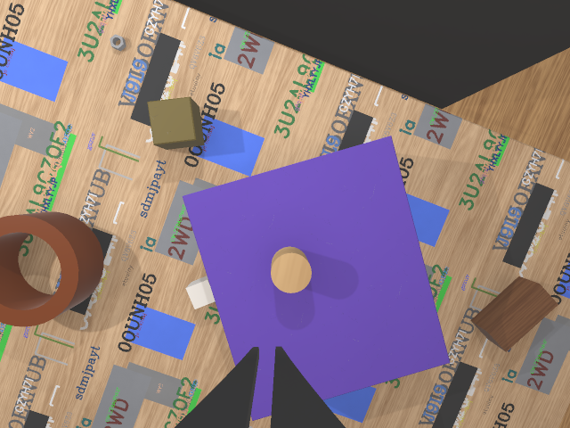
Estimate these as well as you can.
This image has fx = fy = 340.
Query: What planar move lines the claw up with the nut, no forward motion? Roughly is fine. Don't use digits.
Result: left seventeen centimetres; up twenty-one centimetres
Query: What move in the plane perpendicular to the gripper's axis makes the tool tip face the block located at x=175, y=123 head-on? Roughly is fine. Don't use digits.
Result: left ten centimetres; up twelve centimetres
Query: Is the robot's tool lined up with the block located at x=200, y=292, allowing 4 centimetres of error?
Result: no
Query: move needed by the fingertips to reach the box located at x=350, y=258, gripper frame
Roughly is fine. Don't use digits.
Result: right six centimetres; up zero centimetres; forward fifteen centimetres
Query: Would moving the gripper 10 centimetres in its pointing direction leave it still before the nut?
Result: yes
Query: Report the distance the cylinder lies ahead of the fingertips along the gripper's heading. Roughly is fine. Don't use digits.
Result: twelve centimetres
Query: For the cylinder, what's the left/right correction for the gripper? Roughly is fine. Don't use digits.
Result: right one centimetre
Query: Would moving the gripper 30 centimetres in its pointing direction leave it still before the block located at x=175, y=123?
Result: no
